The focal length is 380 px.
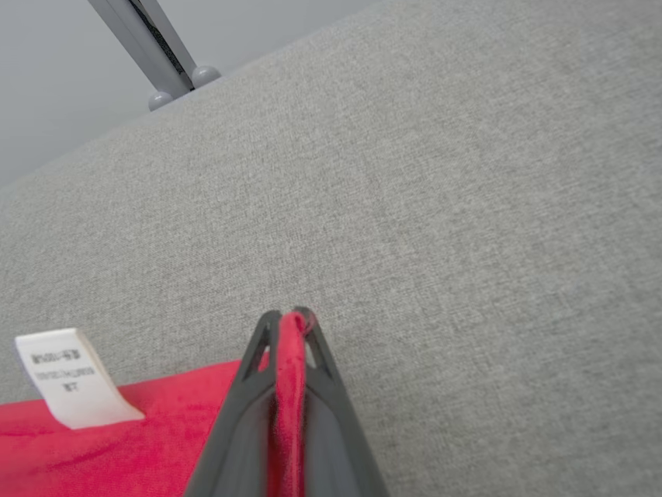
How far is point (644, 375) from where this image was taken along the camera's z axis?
4.17 inches

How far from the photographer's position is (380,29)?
9.16 inches

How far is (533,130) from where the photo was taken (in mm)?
157

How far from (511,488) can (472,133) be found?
0.412ft

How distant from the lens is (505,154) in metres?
0.154

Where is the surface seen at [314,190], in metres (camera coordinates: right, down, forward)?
(-0.007, -0.024, 0.166)

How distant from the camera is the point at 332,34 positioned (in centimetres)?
25.3

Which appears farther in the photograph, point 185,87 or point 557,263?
point 185,87

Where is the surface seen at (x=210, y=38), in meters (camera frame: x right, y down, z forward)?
(-0.152, -0.264, 0.492)

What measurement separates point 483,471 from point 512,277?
0.191 feet

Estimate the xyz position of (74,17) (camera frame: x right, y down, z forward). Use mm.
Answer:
(-293, -266, 425)

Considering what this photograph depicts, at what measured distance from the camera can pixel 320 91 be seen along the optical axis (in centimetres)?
21.0

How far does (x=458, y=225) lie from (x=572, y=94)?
7.4cm

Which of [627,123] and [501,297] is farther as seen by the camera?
[627,123]

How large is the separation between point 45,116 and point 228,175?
0.482 m

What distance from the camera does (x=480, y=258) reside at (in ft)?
0.434

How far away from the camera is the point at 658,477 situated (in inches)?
3.69

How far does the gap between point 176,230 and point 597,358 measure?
0.165 metres

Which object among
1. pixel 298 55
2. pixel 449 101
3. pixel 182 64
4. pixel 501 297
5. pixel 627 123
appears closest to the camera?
pixel 501 297

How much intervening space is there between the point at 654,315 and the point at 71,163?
0.326 m

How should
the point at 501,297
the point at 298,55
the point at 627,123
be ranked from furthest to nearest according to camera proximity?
the point at 298,55 > the point at 627,123 > the point at 501,297

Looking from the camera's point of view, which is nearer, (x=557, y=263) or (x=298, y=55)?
(x=557, y=263)

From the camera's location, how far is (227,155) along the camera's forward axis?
199 millimetres
